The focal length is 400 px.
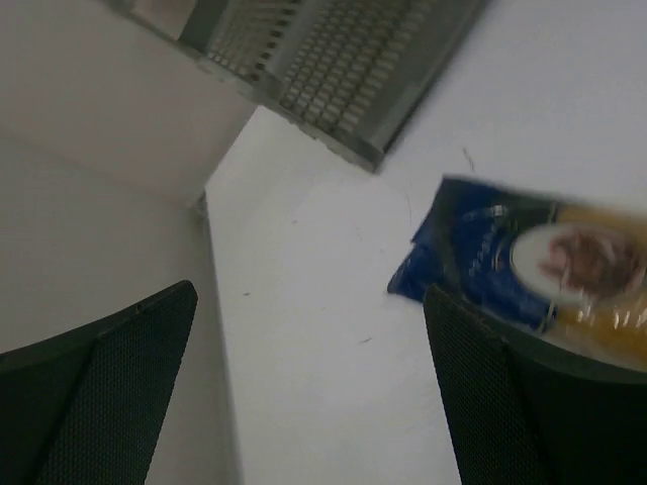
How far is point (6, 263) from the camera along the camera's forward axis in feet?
1.355

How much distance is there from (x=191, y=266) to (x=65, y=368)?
559 millimetres

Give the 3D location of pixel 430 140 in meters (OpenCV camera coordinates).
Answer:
(0.084, -0.083, 0.314)

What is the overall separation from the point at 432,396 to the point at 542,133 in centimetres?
17.5

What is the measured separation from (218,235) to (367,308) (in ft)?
1.006

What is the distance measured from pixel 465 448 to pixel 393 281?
0.510 ft

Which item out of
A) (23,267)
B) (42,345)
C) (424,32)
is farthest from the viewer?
(23,267)

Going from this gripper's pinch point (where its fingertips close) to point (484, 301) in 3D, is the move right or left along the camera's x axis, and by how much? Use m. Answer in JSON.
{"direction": "right", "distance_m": 0.088}

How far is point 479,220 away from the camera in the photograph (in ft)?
0.735

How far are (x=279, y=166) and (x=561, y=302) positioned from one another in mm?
371

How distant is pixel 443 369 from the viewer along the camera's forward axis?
0.405 ft

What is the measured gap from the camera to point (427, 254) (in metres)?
0.239

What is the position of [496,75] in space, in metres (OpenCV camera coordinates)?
(0.127, -0.125, 0.288)

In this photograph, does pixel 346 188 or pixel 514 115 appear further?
pixel 346 188

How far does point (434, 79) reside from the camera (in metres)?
0.333

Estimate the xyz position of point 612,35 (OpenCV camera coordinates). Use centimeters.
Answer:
(17.2, -12.6, 23.5)

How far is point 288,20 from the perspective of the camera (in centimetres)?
27.8

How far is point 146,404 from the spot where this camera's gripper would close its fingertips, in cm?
6.5

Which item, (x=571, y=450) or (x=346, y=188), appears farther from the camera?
(x=346, y=188)

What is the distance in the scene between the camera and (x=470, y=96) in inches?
11.80

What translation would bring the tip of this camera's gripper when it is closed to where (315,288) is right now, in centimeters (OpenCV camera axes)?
(-0.1, 2.0, 20.1)

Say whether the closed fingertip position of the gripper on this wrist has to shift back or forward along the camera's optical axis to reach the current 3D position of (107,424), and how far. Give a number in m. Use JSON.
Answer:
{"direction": "back", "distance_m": 0.059}

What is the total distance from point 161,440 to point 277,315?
0.180 meters

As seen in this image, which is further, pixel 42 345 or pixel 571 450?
pixel 42 345

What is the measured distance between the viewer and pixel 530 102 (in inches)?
10.21

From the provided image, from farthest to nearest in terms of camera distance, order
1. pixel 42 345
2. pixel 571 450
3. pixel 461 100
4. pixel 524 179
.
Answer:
1. pixel 461 100
2. pixel 524 179
3. pixel 42 345
4. pixel 571 450

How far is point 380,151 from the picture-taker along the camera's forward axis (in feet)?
1.116
